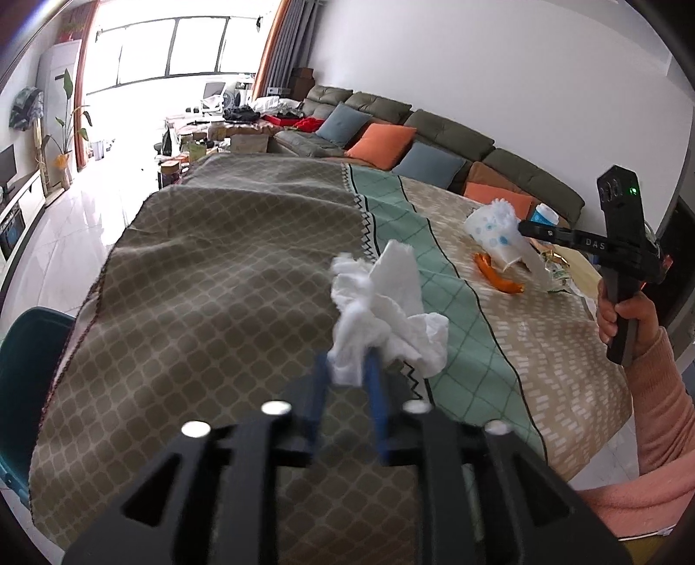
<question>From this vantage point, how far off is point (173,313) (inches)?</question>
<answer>5.2 in.</answer>
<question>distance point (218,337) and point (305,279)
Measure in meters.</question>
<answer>0.070 m.</answer>
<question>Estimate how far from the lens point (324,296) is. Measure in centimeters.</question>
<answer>17.4 cm.</answer>
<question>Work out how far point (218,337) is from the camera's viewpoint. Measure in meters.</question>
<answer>0.130 m.</answer>
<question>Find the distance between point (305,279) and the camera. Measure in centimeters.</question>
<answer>17.7 cm.</answer>
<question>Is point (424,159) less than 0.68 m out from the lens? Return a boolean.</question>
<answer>False</answer>
